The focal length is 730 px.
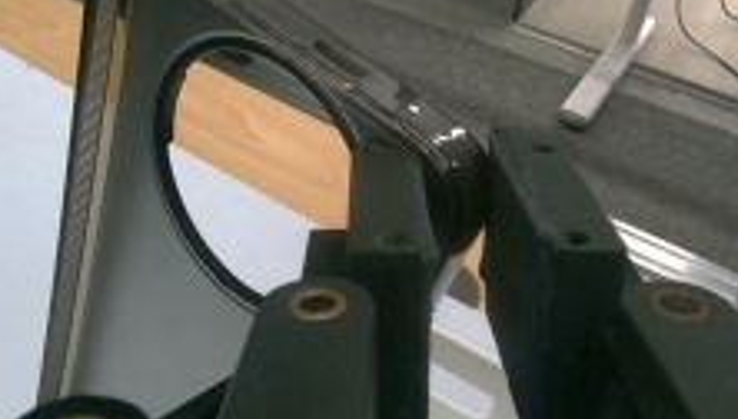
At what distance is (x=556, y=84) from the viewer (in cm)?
163.4

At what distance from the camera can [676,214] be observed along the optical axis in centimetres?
138.9

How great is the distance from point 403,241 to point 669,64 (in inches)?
71.69

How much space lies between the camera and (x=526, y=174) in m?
0.092

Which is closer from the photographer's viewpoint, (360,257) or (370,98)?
(360,257)

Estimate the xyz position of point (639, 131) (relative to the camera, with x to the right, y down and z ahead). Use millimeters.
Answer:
(588, -171, 1546)

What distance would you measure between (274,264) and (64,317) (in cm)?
25.8

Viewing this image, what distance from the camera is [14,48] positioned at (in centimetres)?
58.8

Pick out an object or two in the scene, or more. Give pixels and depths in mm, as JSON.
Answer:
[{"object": "case", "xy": [131, 191], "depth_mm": 144}]

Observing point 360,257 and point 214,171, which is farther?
point 214,171

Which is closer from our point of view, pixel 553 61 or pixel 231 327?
pixel 231 327

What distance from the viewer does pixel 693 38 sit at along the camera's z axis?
1803 millimetres

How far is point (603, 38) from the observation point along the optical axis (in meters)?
1.782

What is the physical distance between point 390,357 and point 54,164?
449 millimetres

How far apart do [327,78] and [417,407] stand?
0.158 ft

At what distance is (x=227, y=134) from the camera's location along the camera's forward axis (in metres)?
0.536

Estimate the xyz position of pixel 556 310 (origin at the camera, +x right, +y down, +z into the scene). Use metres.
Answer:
(0.020, 0.011, 0.077)

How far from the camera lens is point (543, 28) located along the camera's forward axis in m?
1.792
